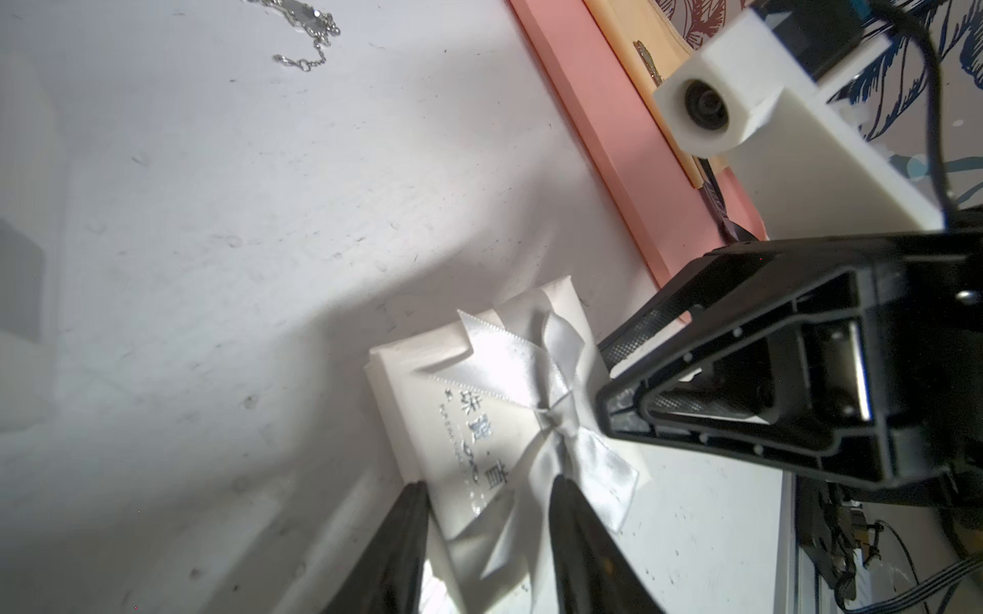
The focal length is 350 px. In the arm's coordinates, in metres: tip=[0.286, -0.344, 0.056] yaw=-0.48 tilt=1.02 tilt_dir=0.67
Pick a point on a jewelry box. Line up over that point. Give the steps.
Jewelry box: pixel (479, 410)
Going straight down, the gripper lands at: (488, 495)
Gap right in the picture ≈ -0.004 m
Gap up in the picture ≈ 0.021 m
Picture right, in the arm's axes = (cos(yaw), sin(yaw)) = (cos(-0.48), sin(-0.48)) = (0.887, -0.462)
Picture up, in the arm's axes = (-sin(yaw), cos(yaw)) = (0.462, 0.887)
Move = gap right × picture right + gap up × picture up = -0.004 × (0.887, -0.462) + 0.021 × (0.462, 0.887) = (0.006, 0.020) m
New position = tip + move = (0.286, -0.344) + (0.006, 0.020) = (0.292, -0.324) m
Length of the move = √(0.006² + 0.020²) = 0.021 m
Lined up before moving (within 0.02 m)? 0.021 ≥ 0.02, so no
